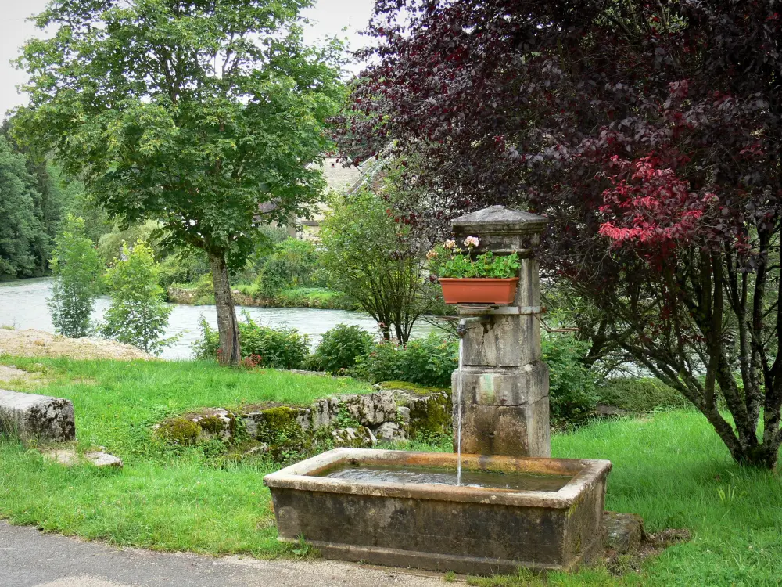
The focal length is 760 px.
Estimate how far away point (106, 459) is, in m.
6.020
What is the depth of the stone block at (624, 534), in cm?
457.0
